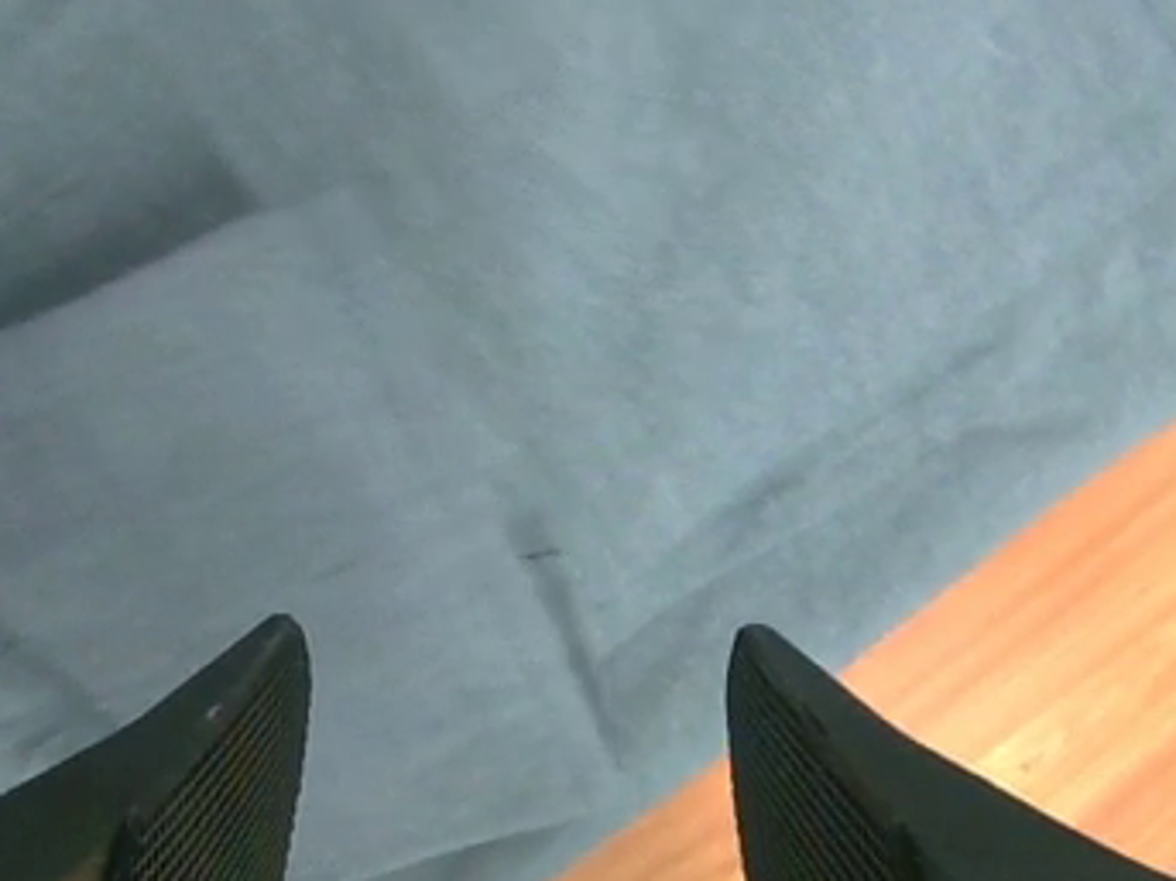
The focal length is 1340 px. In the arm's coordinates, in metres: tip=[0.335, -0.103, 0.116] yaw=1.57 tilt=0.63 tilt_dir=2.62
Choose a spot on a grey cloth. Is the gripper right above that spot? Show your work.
Grey cloth: at (519, 166)
Going straight down, the gripper lands at: (355, 461)
Offset right in the picture ≈ 0.031 m
Offset up in the picture ≈ 0.046 m
Picture right, in the arm's axes = (cos(yaw), sin(yaw)) = (cos(1.57), sin(1.57)) = (0.001, 1.000)
Picture up, in the arm's axes = (-sin(yaw), cos(yaw)) = (-1.000, 0.001)
Move = offset right × picture right + offset up × picture up = 0.031 × (0.001, 1.000) + 0.046 × (-1.000, 0.001) = (-0.046, 0.031) m
Goal = tip + move = (0.335, -0.103) + (-0.046, 0.031) = (0.289, -0.072) m
Length of the move = √((-0.046)² + 0.031²) = 0.055 m
Lined up (within 0.02 m)? 0.055 ≥ 0.02, so no
